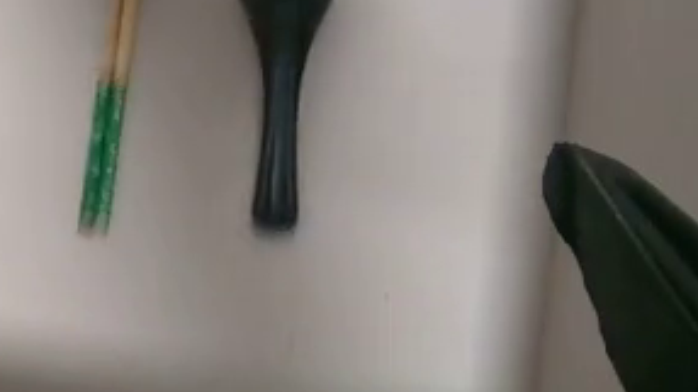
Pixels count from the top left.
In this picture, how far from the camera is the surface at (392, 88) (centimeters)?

40.5 centimeters

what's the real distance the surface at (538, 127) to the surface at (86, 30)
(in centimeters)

23.1 centimeters

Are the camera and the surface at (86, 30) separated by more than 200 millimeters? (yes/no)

Yes

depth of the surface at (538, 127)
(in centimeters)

40.6 centimeters

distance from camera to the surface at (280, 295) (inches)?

15.4 inches

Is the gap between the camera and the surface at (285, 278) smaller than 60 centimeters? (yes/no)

Yes

